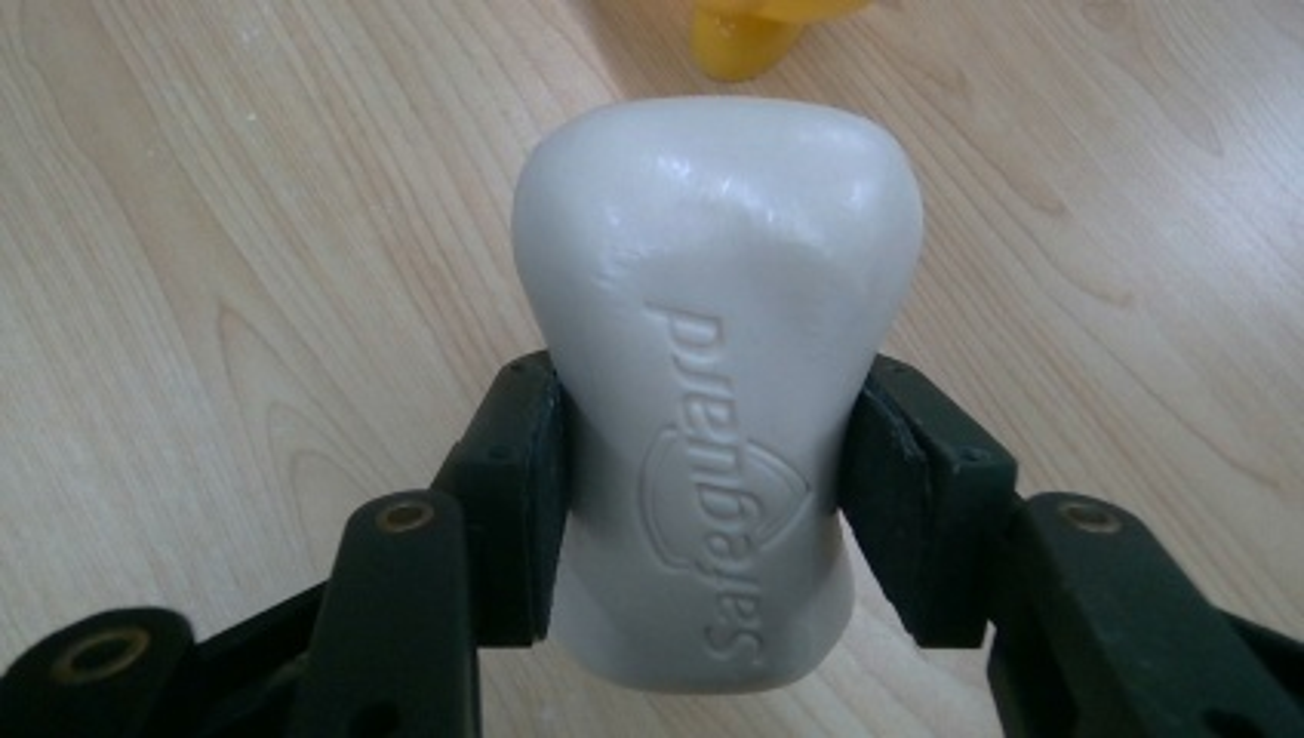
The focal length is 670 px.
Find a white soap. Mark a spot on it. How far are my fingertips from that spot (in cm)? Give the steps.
Where the fingertips would meet: pixel (703, 407), depth ≈ 11.2 cm
White soap: pixel (718, 216), depth ≈ 7.3 cm
Forward = object depth − fingertip depth = 7.3 − 11.2 = -3.9 cm
Right of the fingertips ≈ -0.1 cm
Down from the fingertips ≈ -2.3 cm
Total distance = √(forward² + right² + down²) = √((-3.9)² + (-0.1)² + (-2.3)²) = 4.5 cm
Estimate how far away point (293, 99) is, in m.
0.197
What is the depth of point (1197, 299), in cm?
19.8
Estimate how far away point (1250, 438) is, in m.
0.190
